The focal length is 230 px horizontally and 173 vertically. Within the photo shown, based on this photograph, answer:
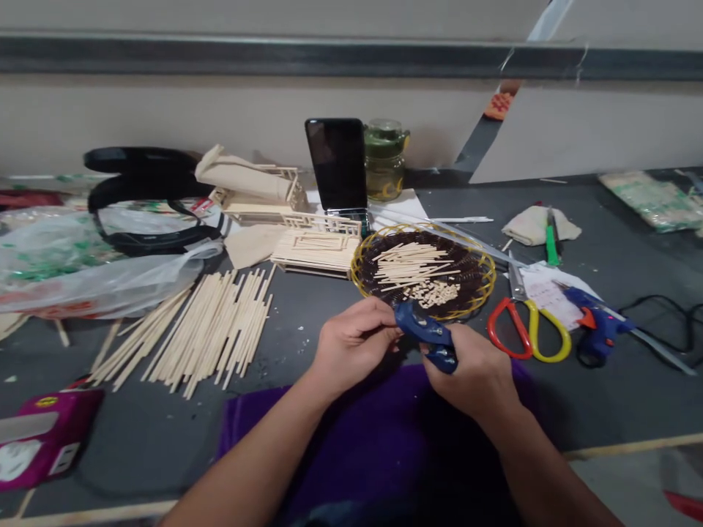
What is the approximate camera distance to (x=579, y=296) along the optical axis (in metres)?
0.320

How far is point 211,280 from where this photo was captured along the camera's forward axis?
0.402 m

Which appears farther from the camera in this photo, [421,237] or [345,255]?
[421,237]

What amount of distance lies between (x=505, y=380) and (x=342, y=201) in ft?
1.253

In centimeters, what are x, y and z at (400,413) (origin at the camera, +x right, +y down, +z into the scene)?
(5.8, 23.3, 26.2)

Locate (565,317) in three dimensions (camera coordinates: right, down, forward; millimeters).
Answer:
(326, 109, 315)

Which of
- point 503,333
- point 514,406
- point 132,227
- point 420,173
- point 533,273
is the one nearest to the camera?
point 514,406

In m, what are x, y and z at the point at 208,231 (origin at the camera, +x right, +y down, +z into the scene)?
(-0.239, -0.072, 0.424)

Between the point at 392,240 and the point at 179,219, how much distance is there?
0.391m

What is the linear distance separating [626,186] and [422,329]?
67.0cm

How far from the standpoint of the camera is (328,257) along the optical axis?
1.168 ft

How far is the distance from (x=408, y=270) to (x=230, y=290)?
28.3cm

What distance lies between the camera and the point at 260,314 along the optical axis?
0.363 metres

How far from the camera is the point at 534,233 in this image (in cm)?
39.4

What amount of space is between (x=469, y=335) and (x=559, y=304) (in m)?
0.227

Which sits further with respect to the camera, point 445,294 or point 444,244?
point 444,244

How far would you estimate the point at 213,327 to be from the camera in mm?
353

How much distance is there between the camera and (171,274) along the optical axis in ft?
1.186

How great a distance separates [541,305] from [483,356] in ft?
0.687

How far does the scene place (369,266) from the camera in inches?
14.51

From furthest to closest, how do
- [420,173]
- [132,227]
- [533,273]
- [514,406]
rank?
[420,173] > [132,227] > [533,273] > [514,406]

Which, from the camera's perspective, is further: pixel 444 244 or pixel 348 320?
pixel 444 244

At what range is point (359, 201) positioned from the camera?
395mm
